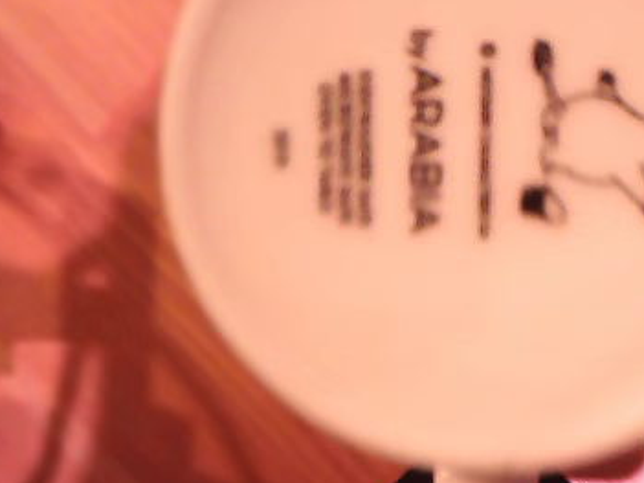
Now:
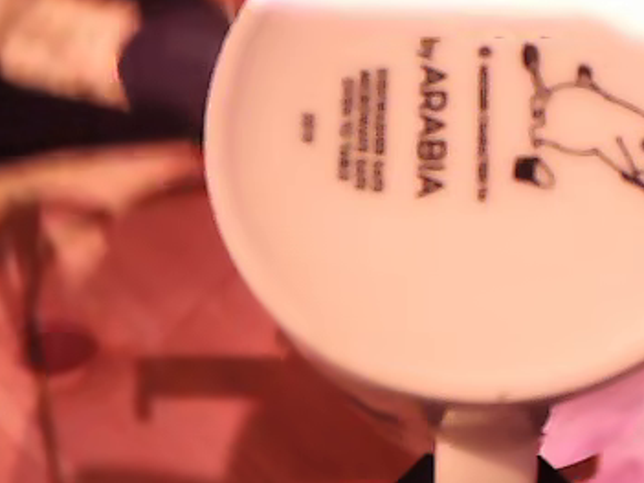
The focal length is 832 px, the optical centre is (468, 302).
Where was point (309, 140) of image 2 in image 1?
moved
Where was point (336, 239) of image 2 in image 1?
moved
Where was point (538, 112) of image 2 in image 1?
moved
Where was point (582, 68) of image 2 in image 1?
moved
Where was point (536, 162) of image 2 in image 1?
moved
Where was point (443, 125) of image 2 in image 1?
moved
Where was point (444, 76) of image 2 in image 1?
moved
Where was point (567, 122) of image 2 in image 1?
moved
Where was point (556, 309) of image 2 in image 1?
moved
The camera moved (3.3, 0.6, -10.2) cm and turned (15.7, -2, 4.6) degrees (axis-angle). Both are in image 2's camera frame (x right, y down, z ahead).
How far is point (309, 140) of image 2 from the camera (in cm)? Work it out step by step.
In image 1: it moved, so can't triangulate
Depth ≈ 9.9 cm
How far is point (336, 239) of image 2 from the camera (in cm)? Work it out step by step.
In image 1: it moved, so can't triangulate
Depth ≈ 9.5 cm
